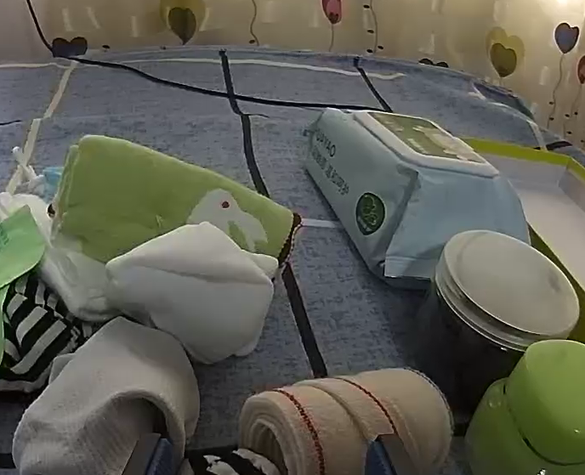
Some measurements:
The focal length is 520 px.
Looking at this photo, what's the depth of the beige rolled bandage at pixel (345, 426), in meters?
0.152 m
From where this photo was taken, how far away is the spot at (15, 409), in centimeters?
18.5 cm
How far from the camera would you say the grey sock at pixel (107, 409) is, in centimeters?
14.1 cm
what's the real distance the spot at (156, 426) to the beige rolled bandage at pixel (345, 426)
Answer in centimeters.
5.9 cm
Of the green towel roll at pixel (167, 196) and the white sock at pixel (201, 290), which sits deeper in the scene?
the green towel roll
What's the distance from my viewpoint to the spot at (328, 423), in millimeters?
150 mm
